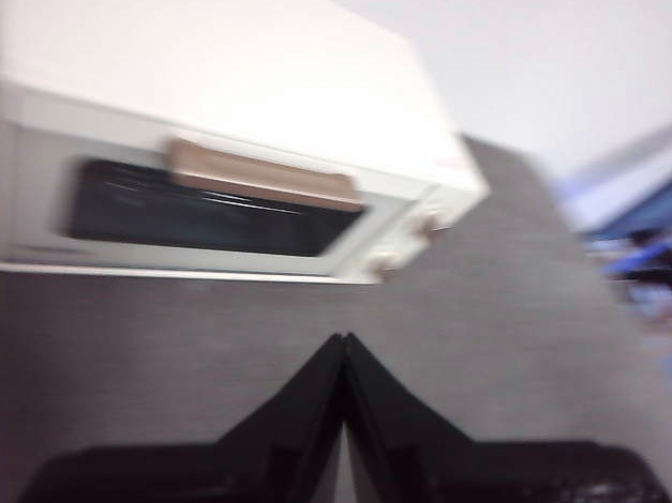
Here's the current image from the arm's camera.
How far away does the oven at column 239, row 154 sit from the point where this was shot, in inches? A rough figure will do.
Roughly 12in.
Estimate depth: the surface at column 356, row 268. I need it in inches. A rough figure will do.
Roughly 20in.
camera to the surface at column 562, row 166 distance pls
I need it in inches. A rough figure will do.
Roughly 43in.
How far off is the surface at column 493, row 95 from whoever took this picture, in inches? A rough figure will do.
Roughly 33in.
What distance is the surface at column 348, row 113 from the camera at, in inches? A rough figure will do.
Roughly 14in.
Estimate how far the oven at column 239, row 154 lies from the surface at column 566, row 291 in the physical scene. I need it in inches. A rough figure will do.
Roughly 31in.
